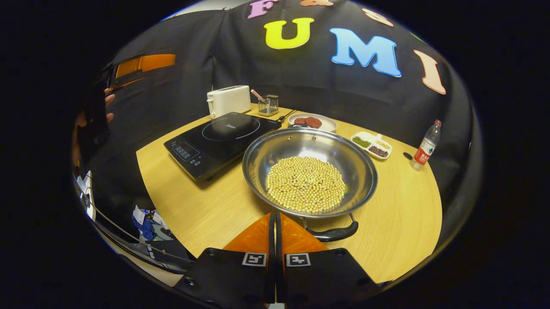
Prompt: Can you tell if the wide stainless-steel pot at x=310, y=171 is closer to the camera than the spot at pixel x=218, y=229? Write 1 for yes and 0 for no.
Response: 0

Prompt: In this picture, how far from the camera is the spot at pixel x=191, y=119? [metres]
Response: 1.108

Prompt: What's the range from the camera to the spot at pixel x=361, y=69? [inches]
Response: 16.9

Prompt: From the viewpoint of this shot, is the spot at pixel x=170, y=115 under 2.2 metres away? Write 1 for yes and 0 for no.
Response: 1

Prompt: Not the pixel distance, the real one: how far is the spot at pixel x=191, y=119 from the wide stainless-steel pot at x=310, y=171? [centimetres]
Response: 128.8

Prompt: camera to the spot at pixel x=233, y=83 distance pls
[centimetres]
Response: 82.8

